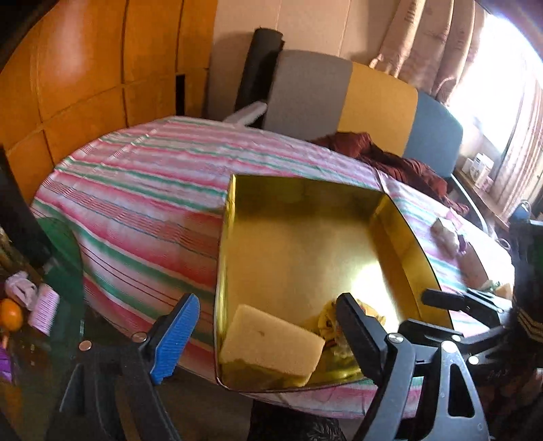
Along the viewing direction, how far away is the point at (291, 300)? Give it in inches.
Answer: 9.1
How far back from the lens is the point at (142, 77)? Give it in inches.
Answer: 22.8
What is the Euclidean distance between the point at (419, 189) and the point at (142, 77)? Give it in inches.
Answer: 46.3
